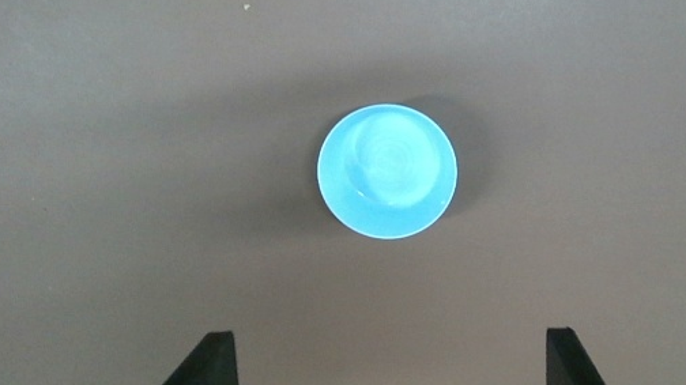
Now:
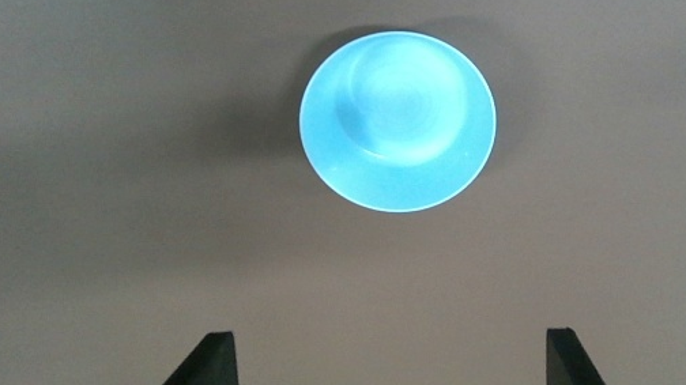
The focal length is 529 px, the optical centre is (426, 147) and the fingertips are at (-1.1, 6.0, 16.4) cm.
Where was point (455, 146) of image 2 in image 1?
[435, 186]
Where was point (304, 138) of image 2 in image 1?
[322, 188]
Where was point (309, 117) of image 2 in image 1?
[325, 173]
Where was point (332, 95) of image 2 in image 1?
[342, 159]
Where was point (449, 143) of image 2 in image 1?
[432, 184]
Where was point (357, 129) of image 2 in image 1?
[361, 182]
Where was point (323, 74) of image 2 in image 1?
[333, 140]
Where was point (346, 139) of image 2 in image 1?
[354, 190]
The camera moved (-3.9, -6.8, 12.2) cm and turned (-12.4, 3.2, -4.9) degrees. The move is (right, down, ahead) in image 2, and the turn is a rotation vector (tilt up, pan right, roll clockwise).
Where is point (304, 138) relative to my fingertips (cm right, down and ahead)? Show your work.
In image 1: (322, 188)
Lens distortion: small
Corrected for the turn = (322, 188) rotated by (12.4, -3.2, 4.9) degrees = (292, 62)
Parallax in y = 62 − 138 = -76 px
Pixels from centre = 62 − 147 = -85 px
Depth = (focal length × move down − pixels from centre × move ahead) / parallax = (529 × (-6.8) − (-85) × 12.2) / (-76) = (-3597.2 − (-1037)) / (-76) = -2560.2 / (-76) = 33.7 cm
Right of the camera = (x − centre x) × depth / focal length = (304 − 426) × 33.7 / 529 = -7.8 cm
Down from the camera = (y − centre y) × depth / focal length = (138 − 147) × 33.7 / 529 = -0.6 cm
Offset = (right, down, depth) − fingertips = (-7.8, -0.6, 33.7) − (-1.1, 6.0, 16.4) = (-6.7, -6.6, 17.3) cm
Would closing now pinch that exact spot? no
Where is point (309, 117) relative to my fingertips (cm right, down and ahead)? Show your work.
In image 1: (325, 173)
Lens distortion: small
Corrected for the turn = (325, 173) rotated by (12.4, -3.2, 4.9) degrees = (295, 47)
Parallax in y = 47 − 117 = -70 px
Pixels from centre = 47 − 147 = -100 px
Depth = (focal length × move down − pixels from centre × move ahead) / parallax = (529 × (-6.8) − (-100) × 12.2) / (-70) = (-3597.2 − (-1220)) / (-70) = -2377.2 / (-70) = 34.0 cm
Right of the camera = (x − centre x) × depth / focal length = (309 − 426) × 34.0 / 529 = -7.5 cm
Down from the camera = (y − centre y) × depth / focal length = (117 − 147) × 34.0 / 529 = -1.9 cm
Offset = (right, down, depth) − fingertips = (-7.5, -1.9, 34.0) − (-1.1, 6.0, 16.4) = (-6.4, -7.9, 17.6) cm
Would closing now pinch that exact spot? no
